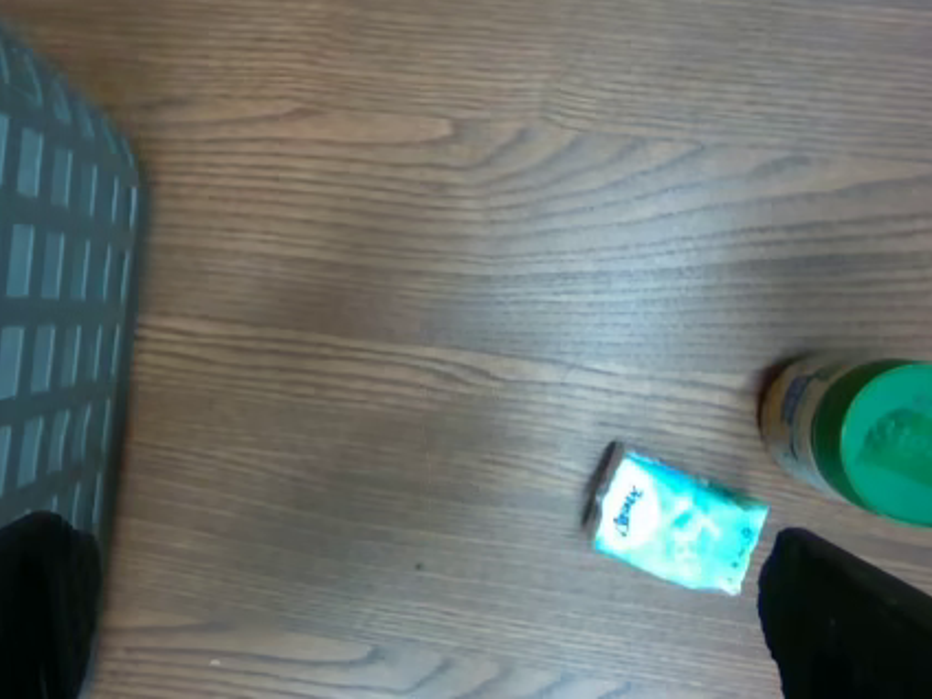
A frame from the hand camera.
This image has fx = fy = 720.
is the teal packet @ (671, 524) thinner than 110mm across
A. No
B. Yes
B.
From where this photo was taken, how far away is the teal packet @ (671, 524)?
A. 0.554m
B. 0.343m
B.
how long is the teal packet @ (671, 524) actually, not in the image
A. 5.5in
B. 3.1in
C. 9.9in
B.
